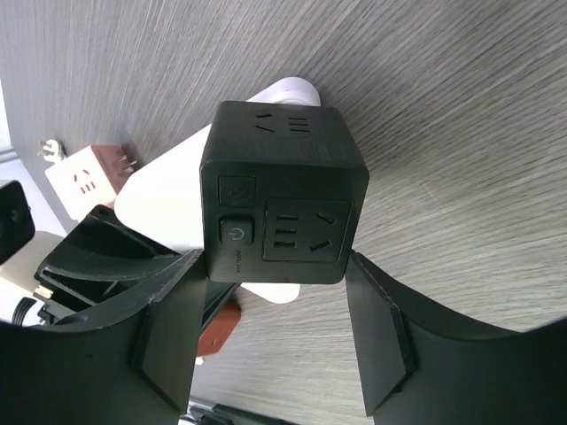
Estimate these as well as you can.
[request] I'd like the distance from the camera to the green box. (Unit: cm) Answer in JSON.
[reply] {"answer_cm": null}
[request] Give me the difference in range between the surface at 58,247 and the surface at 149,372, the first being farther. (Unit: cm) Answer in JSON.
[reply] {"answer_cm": 12.3}
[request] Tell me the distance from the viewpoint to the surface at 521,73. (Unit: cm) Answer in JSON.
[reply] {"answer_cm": 12.8}
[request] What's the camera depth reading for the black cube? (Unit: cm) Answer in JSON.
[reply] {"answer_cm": 12.2}
